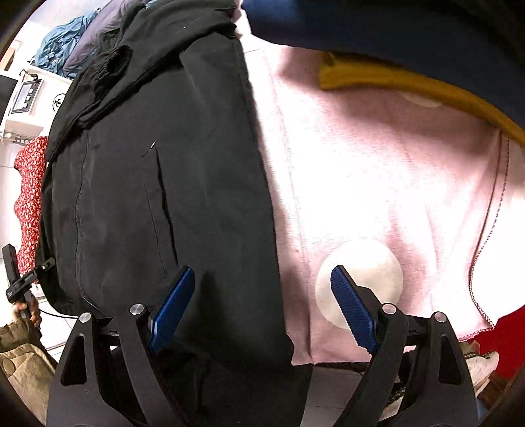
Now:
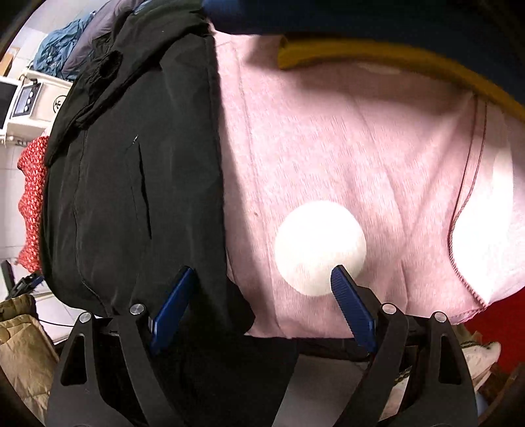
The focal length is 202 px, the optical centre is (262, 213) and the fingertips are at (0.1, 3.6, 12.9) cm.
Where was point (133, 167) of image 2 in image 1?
[150, 175]
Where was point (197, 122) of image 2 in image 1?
[230, 130]
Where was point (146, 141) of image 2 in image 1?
[165, 148]
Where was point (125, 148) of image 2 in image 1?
[139, 153]
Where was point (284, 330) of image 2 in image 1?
[314, 357]
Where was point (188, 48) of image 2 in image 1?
[214, 49]
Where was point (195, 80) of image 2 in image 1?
[226, 84]
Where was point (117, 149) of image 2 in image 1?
[129, 152]
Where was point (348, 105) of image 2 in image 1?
[394, 138]
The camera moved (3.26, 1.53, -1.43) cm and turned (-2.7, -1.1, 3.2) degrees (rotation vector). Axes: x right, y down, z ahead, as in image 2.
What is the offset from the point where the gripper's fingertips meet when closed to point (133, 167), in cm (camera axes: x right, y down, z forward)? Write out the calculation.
Same point in image 1: (150, 175)
Lens distortion: too large to triangulate
Estimated depth ≈ 20.3 cm
Right of the camera ≈ -15.6 cm
Down from the camera ≈ -5.6 cm
From the fingertips = (right, down, depth) - fingertips = (-15.6, -5.6, 20.3) - (0.1, 3.6, 12.9) = (-15.7, -9.2, 7.4) cm
Between the fingers? no
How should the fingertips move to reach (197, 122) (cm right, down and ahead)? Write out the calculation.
Same point in image 1: (230, 130)
Lens distortion: too large to triangulate
Estimated depth ≈ 16.2 cm
Right of the camera ≈ -5.9 cm
Down from the camera ≈ -8.2 cm
From the fingertips = (right, down, depth) - fingertips = (-5.9, -8.2, 16.2) - (0.1, 3.6, 12.9) = (-6.0, -11.8, 3.3) cm
Between the fingers? no
